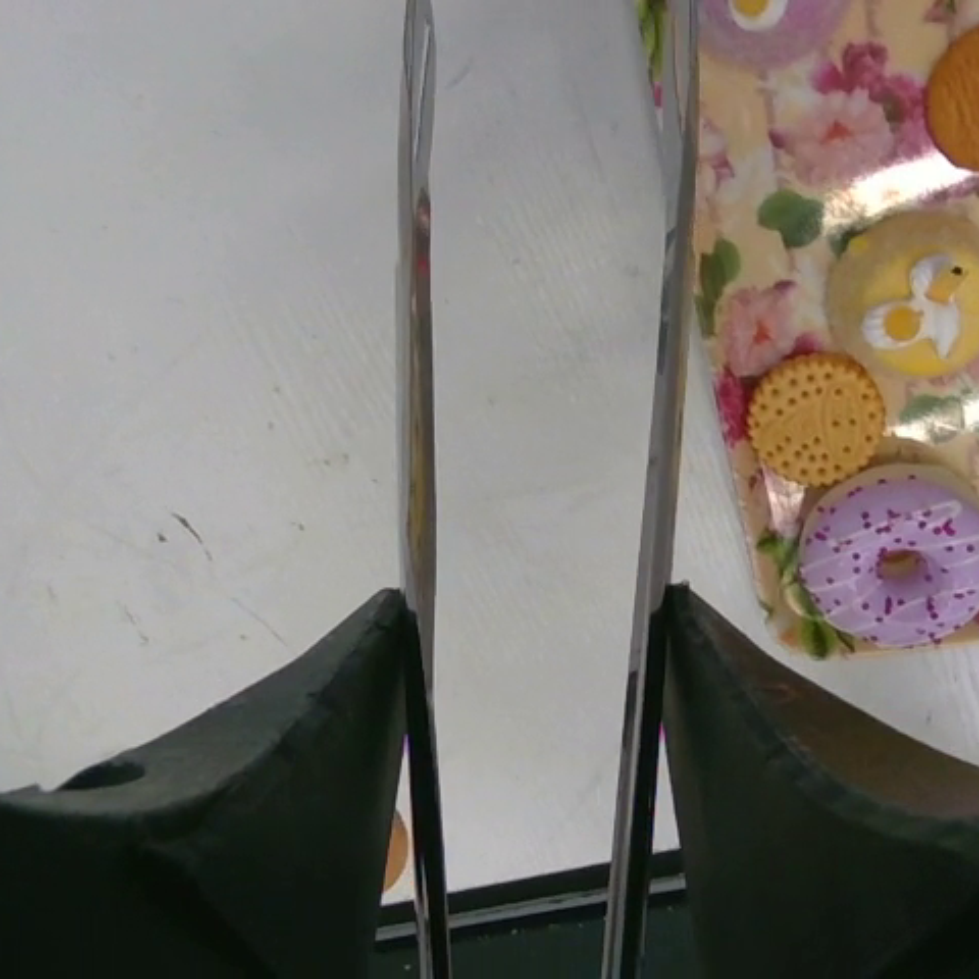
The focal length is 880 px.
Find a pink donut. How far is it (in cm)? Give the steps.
Location: (898, 545)
Opposite edges: (900, 466), (900, 645)
Size in the image = 645 − 466 = 179 px
Physical size ≈ 6.7 cm
Depth = focal length × physical size ÷ size in the image = 880 × 6.7 ÷ 179 = 32.9 cm
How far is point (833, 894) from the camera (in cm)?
6.2
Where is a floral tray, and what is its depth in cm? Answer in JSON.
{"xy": [818, 158], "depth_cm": 29.2}
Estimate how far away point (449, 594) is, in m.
0.393
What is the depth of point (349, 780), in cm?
9.7
